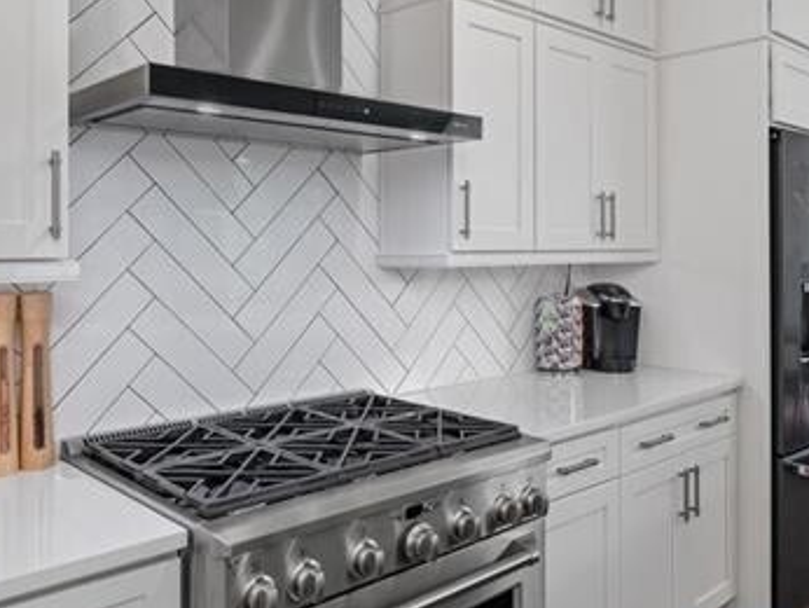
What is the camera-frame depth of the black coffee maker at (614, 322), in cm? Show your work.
Edge pixels: (610, 282), (610, 373)
Physical span across the line of sight ≈ 33.7 cm
Span in pixels = 373 − 282 = 91 px
Focal length ≈ 830 px
Depth = focal length × physical span / span in pixels = 830 × 33.7 / 91 = 307.4 cm
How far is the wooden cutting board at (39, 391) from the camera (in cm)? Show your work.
Edge pixels: (36, 290), (38, 470)
Physical span across the line of sight ≈ 38.5 cm
Span in pixels = √((38 − 36)² + (470 − 290)²) = 180 px
Depth = focal length × physical span / span in pixels = 830 × 38.5 / 180 = 177.5 cm
